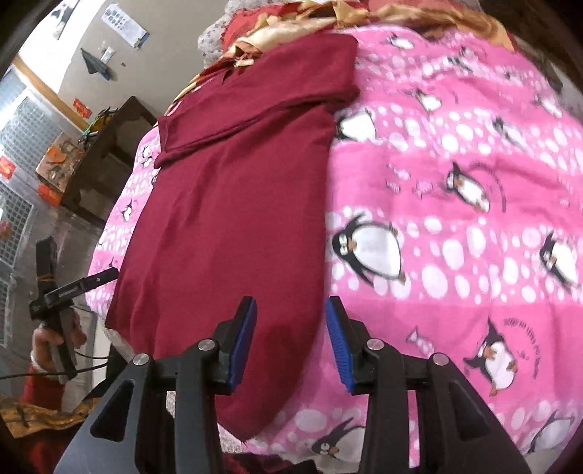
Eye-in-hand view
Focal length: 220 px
What's the distance to point 162,181 from the camera position?
339 millimetres
As seen in the photo, which lies farther from the camera: point 249,154 or point 424,349?
Point 249,154
In this photo, does point 371,200 lie less than 220 millimetres from the point the shot was taken from? Yes or no?
Yes
Give me the depth of point 348,210.
159 millimetres
